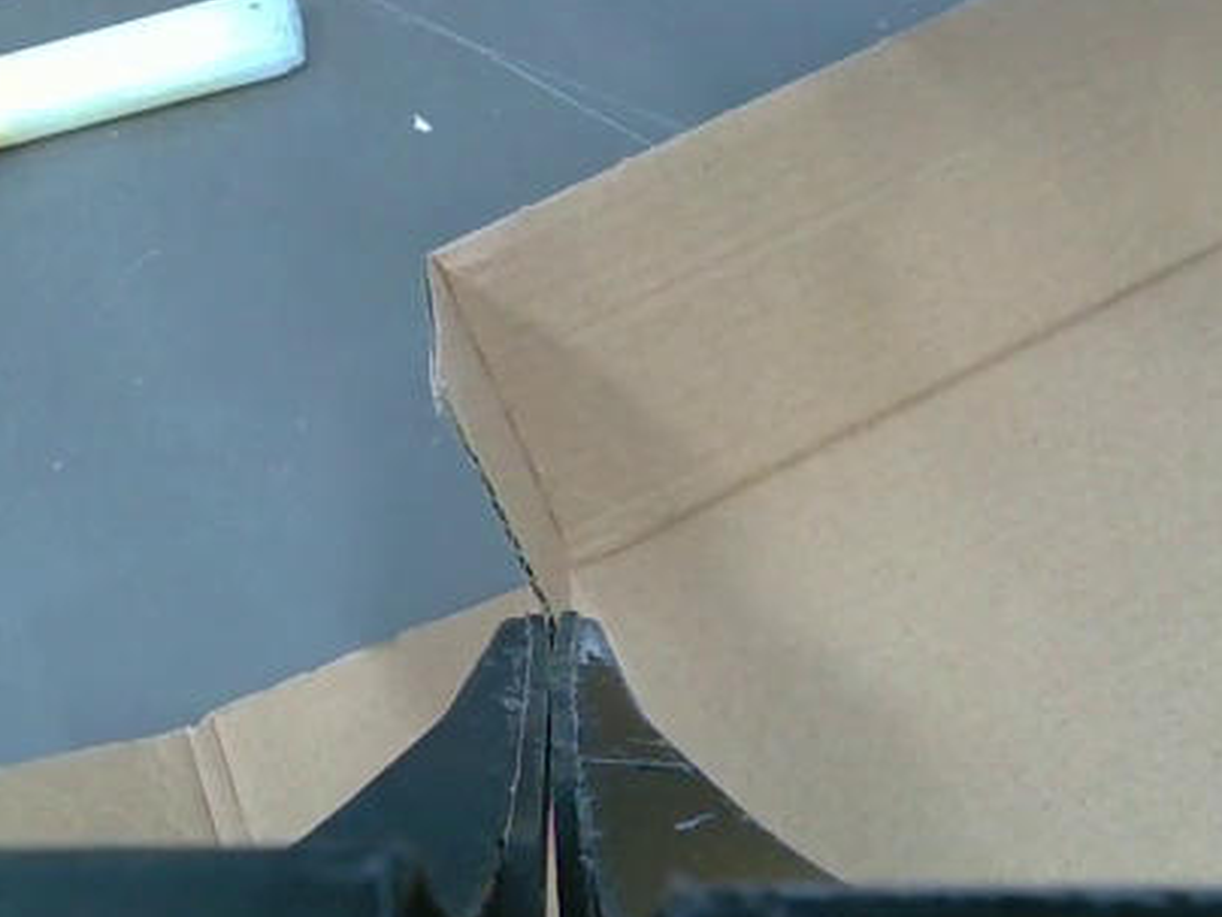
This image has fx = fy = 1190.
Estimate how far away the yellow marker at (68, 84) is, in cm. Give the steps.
Actual size ≈ 2.0 cm
Opposite edges: (58, 42), (78, 124)
Apparent size = sqrt((78 - 58)^2 + (124 - 42)^2) = 84 px
Depth = focal length * actual size / apparent size = 1190 * 2.0 / 84 = 28.3 cm
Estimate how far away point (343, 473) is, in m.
0.221
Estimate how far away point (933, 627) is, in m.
0.185
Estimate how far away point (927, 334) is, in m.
0.198
